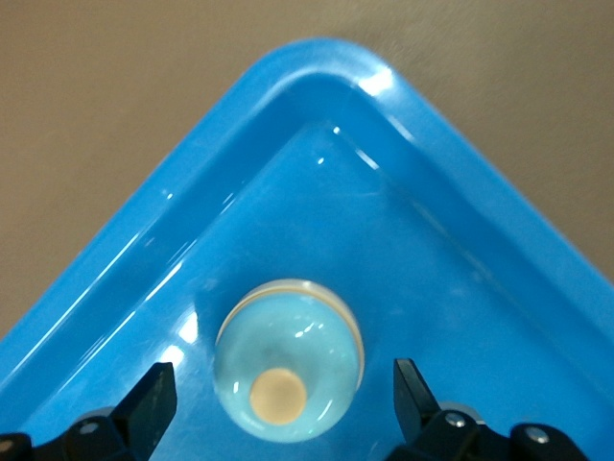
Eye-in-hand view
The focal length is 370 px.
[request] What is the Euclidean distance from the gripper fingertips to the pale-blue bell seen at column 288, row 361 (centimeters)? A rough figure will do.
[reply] 3 cm.
